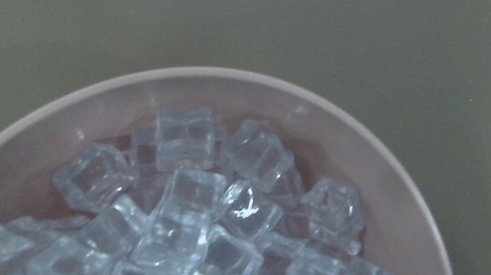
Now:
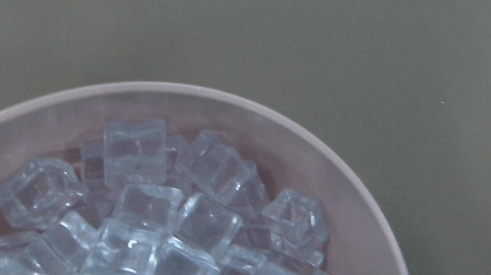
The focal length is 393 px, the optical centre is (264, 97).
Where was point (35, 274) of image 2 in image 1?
[93, 252]
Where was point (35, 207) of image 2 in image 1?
[92, 189]
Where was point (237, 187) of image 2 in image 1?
[278, 176]
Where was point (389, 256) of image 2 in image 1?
[429, 241]
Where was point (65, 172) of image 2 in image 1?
[117, 158]
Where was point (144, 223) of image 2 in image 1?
[194, 206]
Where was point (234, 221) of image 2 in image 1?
[275, 208]
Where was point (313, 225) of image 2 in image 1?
[350, 213]
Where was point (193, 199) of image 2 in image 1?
[236, 186]
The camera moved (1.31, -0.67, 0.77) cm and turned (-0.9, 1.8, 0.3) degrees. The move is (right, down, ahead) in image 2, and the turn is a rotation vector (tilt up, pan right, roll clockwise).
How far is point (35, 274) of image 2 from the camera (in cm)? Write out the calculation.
In image 1: (93, 252)
Lens distortion: small
With the camera's turn undone = (93, 252) rotated by (0.9, -1.8, -0.3) degrees = (80, 248)
Disparity in x = 80 - 35 = 45 px
Pixels from centre = 80 - 264 = -184 px
Depth = (focal length · move right - pixels from centre · move ahead) / disparity = (393 · 1.31 - (-184) · 0.77) / 45 = (514.83 - (-141.68)) / 45 = 656.51 / 45 = 14.6 cm
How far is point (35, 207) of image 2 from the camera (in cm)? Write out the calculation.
In image 1: (92, 189)
Lens distortion: small
With the camera's turn undone = (92, 189) rotated by (0.9, -1.8, -0.3) degrees = (78, 185)
Disparity in x = 78 - 35 = 43 px
Pixels from centre = 78 - 264 = -186 px
Depth = (focal length · move right - pixels from centre · move ahead) / disparity = (393 · 1.31 - (-186) · 0.77) / 43 = (514.83 - (-143.22)) / 43 = 658.05 / 43 = 15.3 cm
